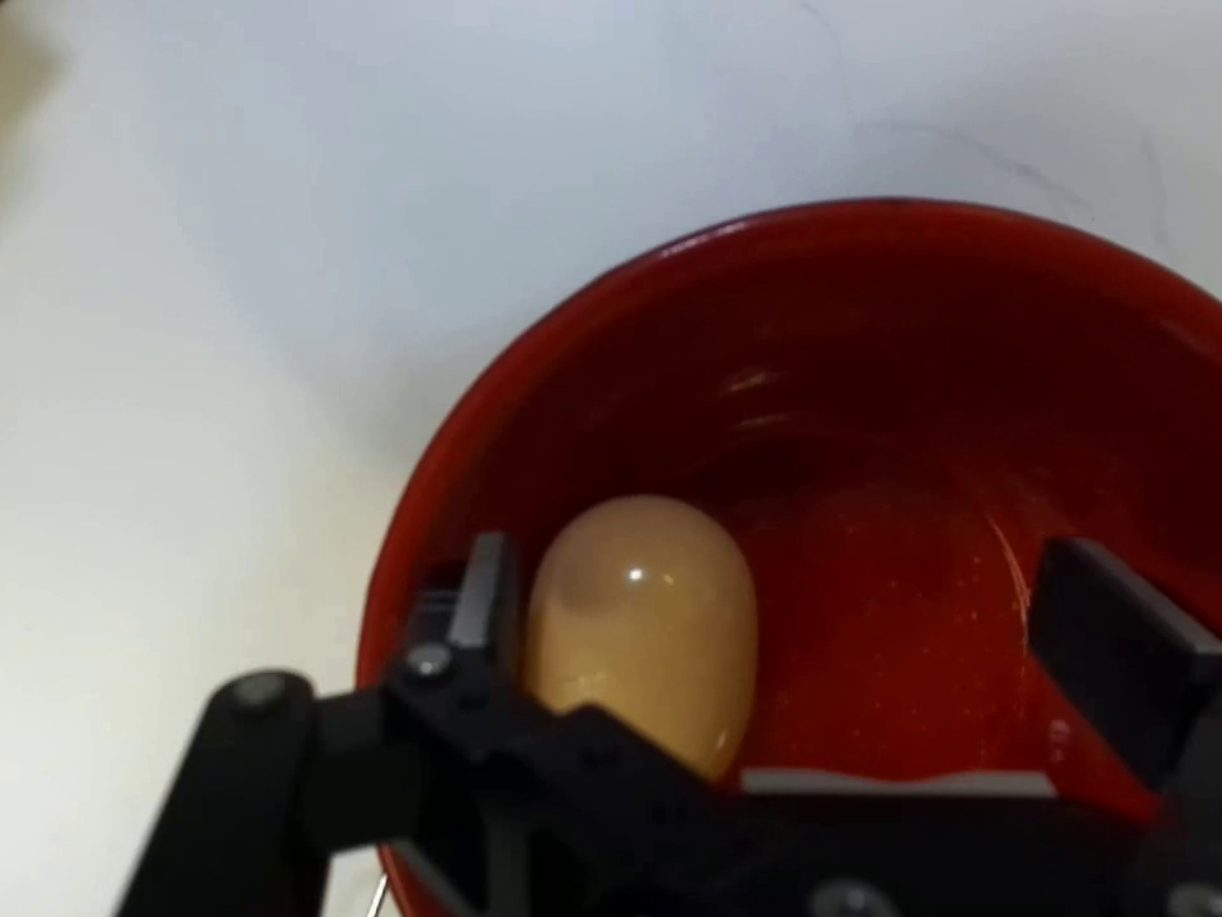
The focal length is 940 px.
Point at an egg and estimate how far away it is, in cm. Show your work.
Position in the image: (651, 604)
Edge pixels: (538, 570), (756, 667)
Span in pixels = √((756 − 538)² + (667 − 570)²) = 239 px
Actual span ≈ 5.0 cm
Depth = focal length × actual span / span in pixels = 940 × 5.0 / 239 = 19.7 cm
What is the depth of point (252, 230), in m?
0.213
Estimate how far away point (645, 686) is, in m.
0.180
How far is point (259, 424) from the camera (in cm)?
21.7
